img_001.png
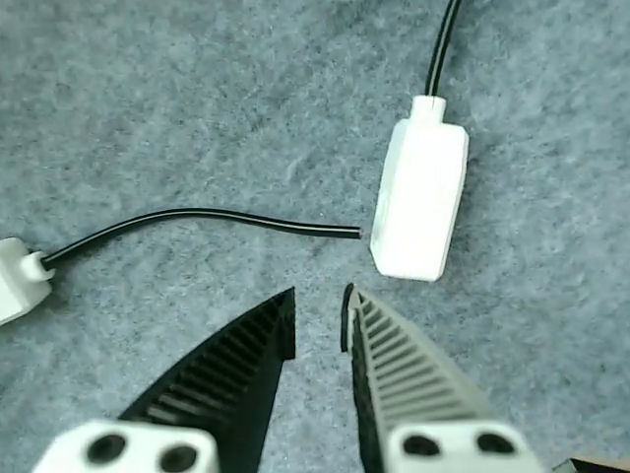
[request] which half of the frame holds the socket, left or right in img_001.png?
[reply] Right
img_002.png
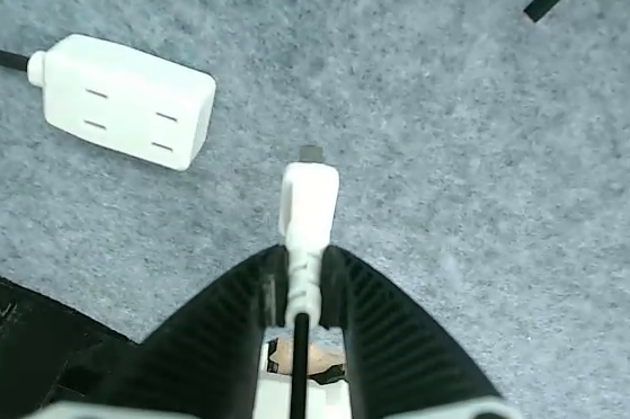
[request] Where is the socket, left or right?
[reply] Left
